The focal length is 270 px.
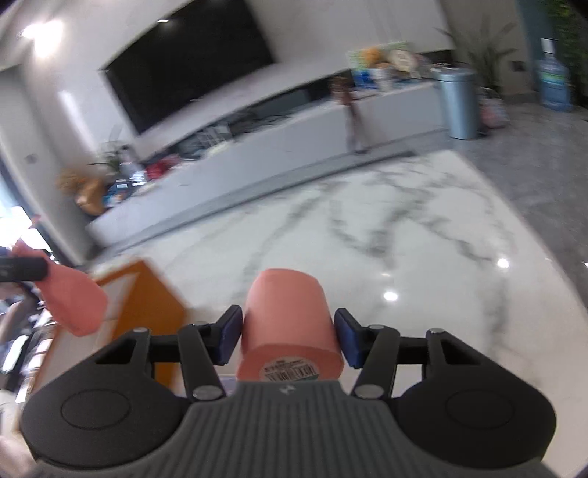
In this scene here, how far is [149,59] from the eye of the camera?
4.606 ft

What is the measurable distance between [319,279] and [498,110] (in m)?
1.70

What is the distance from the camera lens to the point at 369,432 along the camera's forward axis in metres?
0.04

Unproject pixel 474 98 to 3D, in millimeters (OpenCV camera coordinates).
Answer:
(1004, -811, 1083)

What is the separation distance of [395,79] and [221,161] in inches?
49.86

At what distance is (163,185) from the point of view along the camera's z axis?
1.91m

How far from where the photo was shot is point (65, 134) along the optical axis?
1838 mm

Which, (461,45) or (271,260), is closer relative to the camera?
(271,260)

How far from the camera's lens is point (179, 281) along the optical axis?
19.18 inches

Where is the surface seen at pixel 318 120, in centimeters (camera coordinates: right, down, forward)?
(17.2, -76.7, 153.0)

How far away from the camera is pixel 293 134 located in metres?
1.60

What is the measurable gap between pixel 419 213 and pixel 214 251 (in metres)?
0.37

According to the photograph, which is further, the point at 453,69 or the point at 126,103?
the point at 126,103

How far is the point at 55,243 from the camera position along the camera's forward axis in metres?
2.09

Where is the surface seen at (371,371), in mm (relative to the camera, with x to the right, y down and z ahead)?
(22, 33, 66)

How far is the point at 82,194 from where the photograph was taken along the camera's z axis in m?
2.00

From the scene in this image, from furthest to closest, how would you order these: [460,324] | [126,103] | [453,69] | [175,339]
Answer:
[126,103], [453,69], [460,324], [175,339]

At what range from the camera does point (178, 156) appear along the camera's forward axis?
6.635 ft

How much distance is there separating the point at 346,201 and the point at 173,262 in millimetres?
374

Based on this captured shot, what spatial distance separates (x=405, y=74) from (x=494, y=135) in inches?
26.17

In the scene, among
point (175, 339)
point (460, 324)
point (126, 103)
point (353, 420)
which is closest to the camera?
point (353, 420)

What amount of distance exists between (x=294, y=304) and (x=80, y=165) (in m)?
2.94

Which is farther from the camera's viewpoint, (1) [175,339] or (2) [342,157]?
(2) [342,157]
